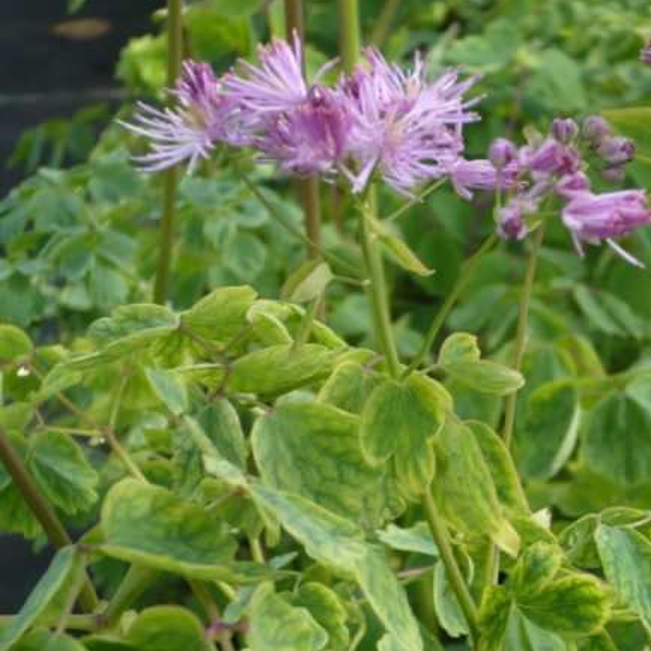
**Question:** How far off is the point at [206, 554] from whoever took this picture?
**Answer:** I'd estimate 17.0 inches.

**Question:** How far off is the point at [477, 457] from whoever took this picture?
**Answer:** I'd estimate 18.5 inches.

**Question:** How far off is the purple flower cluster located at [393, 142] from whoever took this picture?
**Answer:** I'd estimate 18.1 inches.

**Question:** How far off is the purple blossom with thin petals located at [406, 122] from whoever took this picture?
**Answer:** I'd estimate 18.1 inches.

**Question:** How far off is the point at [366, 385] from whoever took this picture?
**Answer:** I'd estimate 18.8 inches.

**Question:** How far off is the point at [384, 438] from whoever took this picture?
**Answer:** I'd estimate 18.2 inches.

